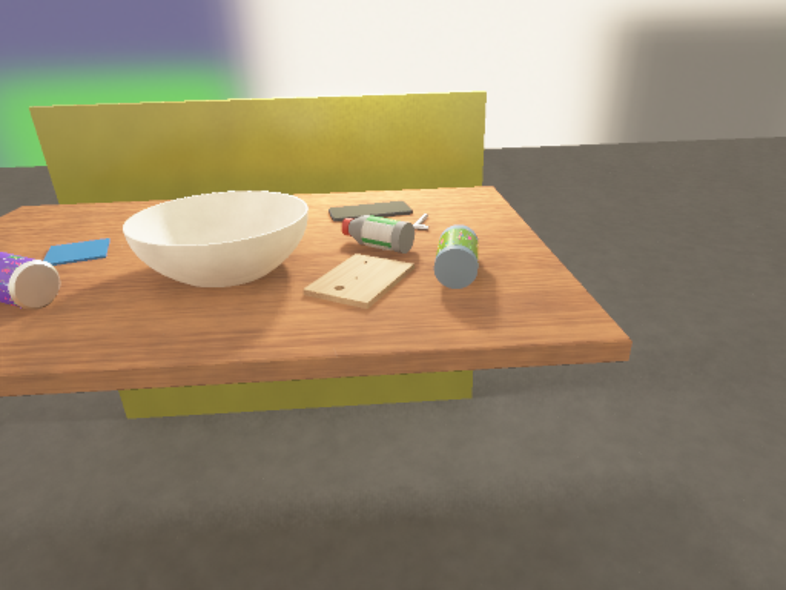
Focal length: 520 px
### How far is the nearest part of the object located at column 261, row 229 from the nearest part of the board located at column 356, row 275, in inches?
2

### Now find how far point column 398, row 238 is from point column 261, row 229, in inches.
9

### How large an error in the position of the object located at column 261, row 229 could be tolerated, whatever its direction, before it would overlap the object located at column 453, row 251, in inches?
8

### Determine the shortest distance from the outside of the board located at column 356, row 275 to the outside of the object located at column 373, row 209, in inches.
7

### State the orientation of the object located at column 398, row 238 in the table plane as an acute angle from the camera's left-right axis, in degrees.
32

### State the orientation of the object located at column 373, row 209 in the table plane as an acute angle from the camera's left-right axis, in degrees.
14

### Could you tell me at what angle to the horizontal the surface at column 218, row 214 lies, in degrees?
63

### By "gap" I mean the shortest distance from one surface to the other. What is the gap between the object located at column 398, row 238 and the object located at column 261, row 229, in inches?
3

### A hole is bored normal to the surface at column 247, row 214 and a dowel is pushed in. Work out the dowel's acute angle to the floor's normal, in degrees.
61

